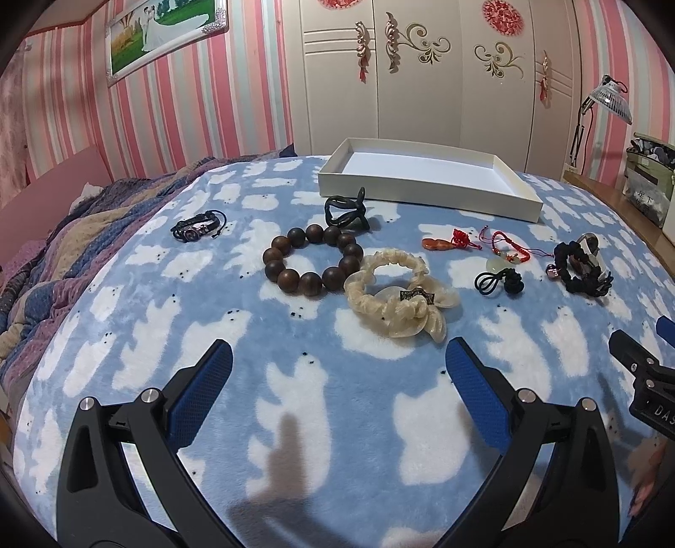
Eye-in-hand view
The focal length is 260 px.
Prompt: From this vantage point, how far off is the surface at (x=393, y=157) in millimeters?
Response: 506 millimeters

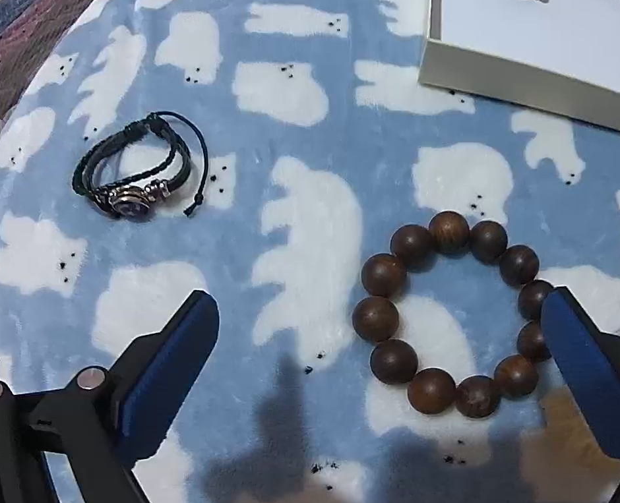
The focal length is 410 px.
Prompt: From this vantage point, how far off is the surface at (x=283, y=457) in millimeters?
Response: 155 millimeters

